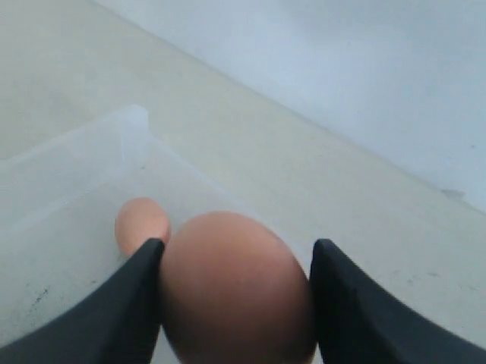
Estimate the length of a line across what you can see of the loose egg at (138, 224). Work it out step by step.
Physical size ≈ 4.1 cm
Opposite edges: (115, 233), (166, 215)
Size in the image = √((166 - 115)² + (233 - 215)²) = 54 px
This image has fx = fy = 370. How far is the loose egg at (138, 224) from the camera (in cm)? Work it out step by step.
Distance = focal length × physical size / size in the image = 370 × 4.1 / 54 = 28.1 cm
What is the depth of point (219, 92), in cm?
52.8
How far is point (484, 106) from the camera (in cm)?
36.8
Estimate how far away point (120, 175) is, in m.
0.381
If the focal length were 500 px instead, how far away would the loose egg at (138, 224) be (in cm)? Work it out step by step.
Distance = focal length × physical size / size in the image = 500 × 4.1 / 54 = 38.0 cm
